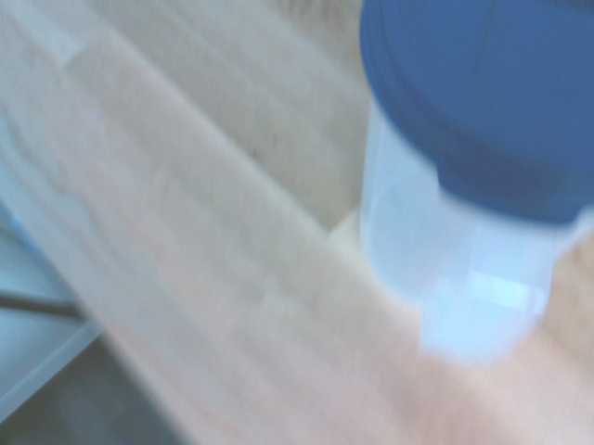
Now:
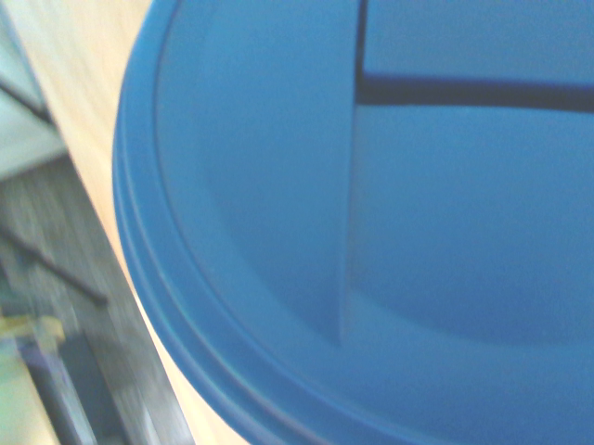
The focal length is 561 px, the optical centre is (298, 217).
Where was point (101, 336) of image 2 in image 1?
out of view
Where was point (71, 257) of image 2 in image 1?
out of view
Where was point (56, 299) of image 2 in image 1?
out of view
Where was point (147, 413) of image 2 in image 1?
out of view
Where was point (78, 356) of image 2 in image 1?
out of view
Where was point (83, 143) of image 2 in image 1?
out of view
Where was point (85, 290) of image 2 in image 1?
out of view
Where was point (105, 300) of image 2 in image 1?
out of view
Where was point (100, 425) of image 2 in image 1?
out of view
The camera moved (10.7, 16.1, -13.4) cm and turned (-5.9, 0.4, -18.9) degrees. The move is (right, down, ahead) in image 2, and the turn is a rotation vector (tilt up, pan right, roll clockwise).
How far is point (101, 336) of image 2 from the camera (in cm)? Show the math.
Same point in image 1: out of view, so can't triangulate
Depth: about 137.7 cm
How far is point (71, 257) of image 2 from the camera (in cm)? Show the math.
Same point in image 1: out of view, so can't triangulate
Depth: about 142.6 cm
